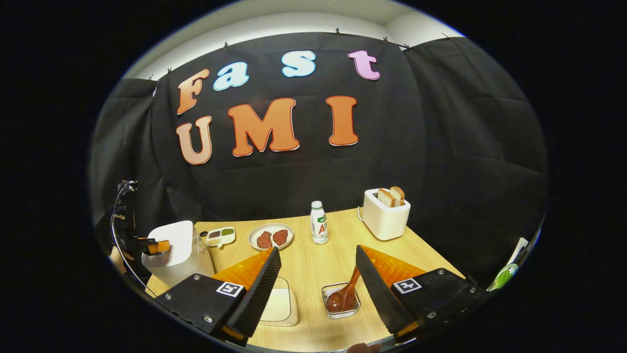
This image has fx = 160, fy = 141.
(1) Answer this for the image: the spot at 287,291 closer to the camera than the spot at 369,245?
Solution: yes
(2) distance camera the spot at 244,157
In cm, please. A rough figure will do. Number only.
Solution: 79
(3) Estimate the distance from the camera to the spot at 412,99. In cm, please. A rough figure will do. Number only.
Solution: 76
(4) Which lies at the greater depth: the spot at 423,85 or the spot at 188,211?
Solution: spot at 188,211
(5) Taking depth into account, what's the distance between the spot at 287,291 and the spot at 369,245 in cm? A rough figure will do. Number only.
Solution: 34
